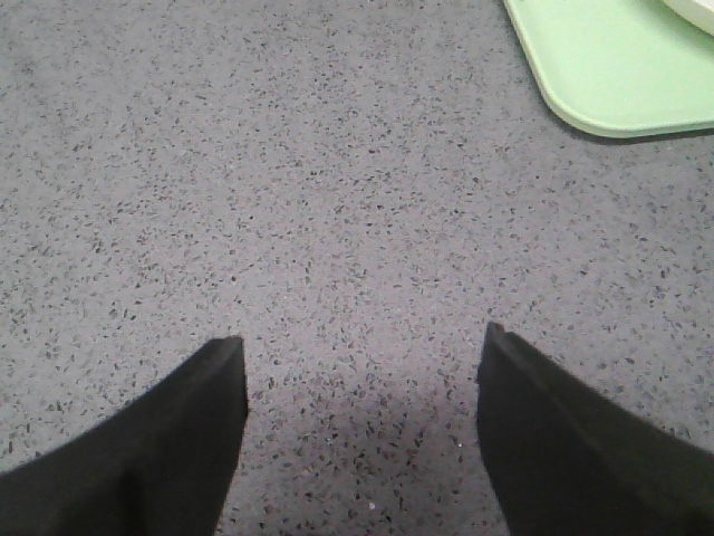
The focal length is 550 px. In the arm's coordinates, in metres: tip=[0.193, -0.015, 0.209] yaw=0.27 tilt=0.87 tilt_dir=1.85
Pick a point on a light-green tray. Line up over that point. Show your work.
Light-green tray: at (623, 67)
Going straight down, the gripper lands at: (350, 467)
Offset right in the image ≈ 0.144 m
Offset up in the image ≈ 0.205 m
Image right, in the arm's axes = (cos(yaw), sin(yaw)) = (cos(0.27), sin(0.27)) = (0.964, 0.267)
Image up, in the arm's axes = (-sin(yaw), cos(yaw)) = (-0.267, 0.964)
Move = offset right × image right + offset up × image up = 0.144 × (0.964, 0.267) + 0.205 × (-0.267, 0.964) = (0.084, 0.236) m
Goal = tip + move = (0.193, -0.015) + (0.084, 0.236) = (0.277, 0.221) m
Length of the move = √(0.084² + 0.236²) = 0.251 m
Lined up already (within 0.02 m)? 0.251 ≥ 0.02, so no
